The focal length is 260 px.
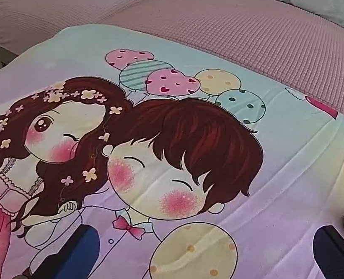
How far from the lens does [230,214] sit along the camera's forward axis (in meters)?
0.198

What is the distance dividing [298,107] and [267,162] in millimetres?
112

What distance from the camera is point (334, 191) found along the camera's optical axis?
0.211 metres

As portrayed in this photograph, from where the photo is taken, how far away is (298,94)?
320 millimetres

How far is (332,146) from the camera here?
0.251m

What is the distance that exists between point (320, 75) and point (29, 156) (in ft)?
1.407

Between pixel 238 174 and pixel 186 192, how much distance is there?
0.050 meters

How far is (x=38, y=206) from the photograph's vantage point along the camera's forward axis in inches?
7.75

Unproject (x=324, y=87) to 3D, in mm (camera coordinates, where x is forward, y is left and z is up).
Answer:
(350, -237, 87)

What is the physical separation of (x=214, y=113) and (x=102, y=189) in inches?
5.54

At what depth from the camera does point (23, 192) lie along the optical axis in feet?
0.673

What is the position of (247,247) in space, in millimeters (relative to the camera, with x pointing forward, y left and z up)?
(180, -57, -84)

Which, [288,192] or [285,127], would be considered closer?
[288,192]

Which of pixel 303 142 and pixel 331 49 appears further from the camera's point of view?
pixel 331 49

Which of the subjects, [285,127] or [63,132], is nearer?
[63,132]

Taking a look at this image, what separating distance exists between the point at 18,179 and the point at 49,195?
1.67 inches

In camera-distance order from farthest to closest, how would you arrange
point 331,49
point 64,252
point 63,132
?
point 331,49 > point 63,132 > point 64,252

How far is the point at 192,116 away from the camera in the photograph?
26.7 cm

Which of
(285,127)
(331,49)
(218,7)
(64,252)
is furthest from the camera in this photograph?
(218,7)

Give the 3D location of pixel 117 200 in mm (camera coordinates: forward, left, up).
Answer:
(207, 46, -50)

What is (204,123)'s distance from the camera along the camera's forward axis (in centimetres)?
26.1

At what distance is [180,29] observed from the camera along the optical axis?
447 mm

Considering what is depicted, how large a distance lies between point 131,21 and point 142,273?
463mm
